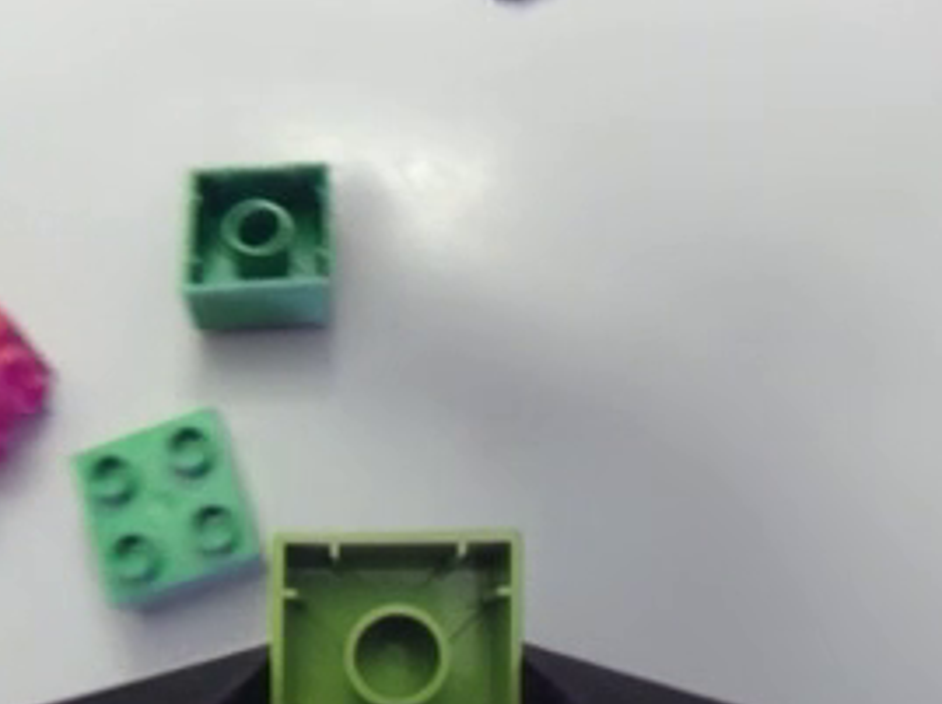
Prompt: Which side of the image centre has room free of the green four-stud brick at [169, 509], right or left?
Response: Right

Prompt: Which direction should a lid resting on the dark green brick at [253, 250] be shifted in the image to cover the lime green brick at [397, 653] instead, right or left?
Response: Right

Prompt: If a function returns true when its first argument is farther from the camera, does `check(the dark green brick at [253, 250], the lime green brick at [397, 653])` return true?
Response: Yes

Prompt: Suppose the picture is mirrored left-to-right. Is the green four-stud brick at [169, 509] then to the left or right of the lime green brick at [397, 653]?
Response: Right

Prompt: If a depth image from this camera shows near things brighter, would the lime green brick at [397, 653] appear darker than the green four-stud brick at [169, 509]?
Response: No

